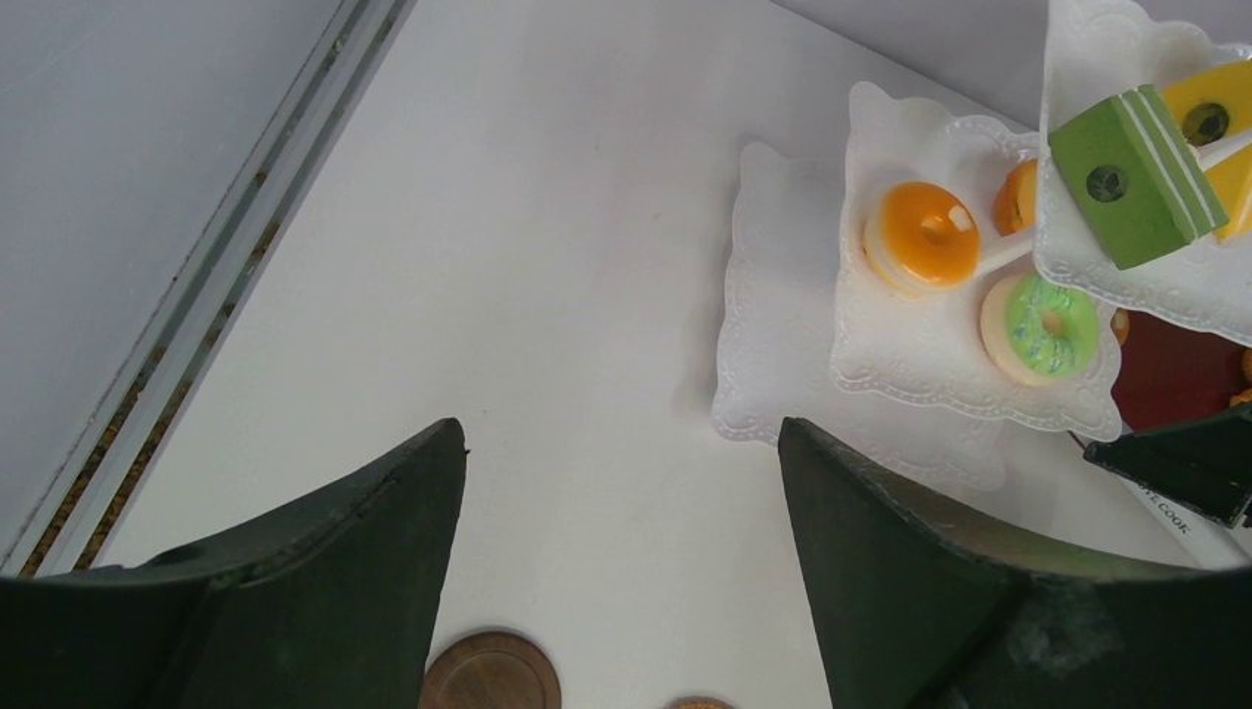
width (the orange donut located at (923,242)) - 6.5 centimeters
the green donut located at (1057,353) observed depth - 36.5 centimeters
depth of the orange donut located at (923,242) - 35.6 centimeters
